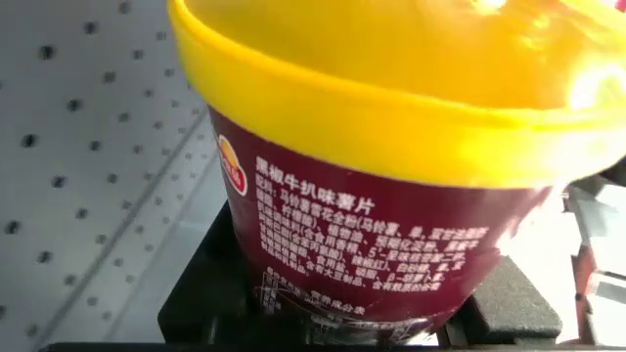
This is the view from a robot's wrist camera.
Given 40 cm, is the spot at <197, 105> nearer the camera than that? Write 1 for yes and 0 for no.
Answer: 1
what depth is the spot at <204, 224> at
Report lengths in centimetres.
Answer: 26.5 cm
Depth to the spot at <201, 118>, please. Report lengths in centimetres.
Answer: 26.9 cm
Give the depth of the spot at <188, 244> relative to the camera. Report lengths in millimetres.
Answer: 250 mm
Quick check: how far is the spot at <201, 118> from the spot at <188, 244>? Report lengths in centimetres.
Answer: 10.4 cm
